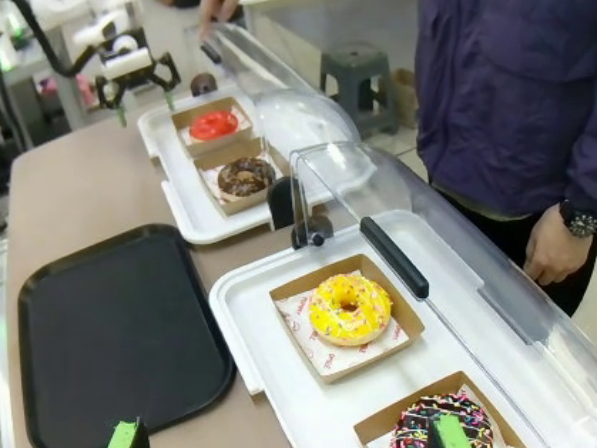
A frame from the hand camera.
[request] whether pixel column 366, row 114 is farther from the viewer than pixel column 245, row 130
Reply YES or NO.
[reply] YES
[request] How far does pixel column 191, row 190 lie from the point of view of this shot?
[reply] 83.5 centimeters
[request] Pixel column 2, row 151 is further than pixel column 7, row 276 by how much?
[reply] 154.4 centimeters
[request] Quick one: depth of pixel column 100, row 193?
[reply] 87.7 centimeters
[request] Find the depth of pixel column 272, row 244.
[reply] 72.1 centimeters
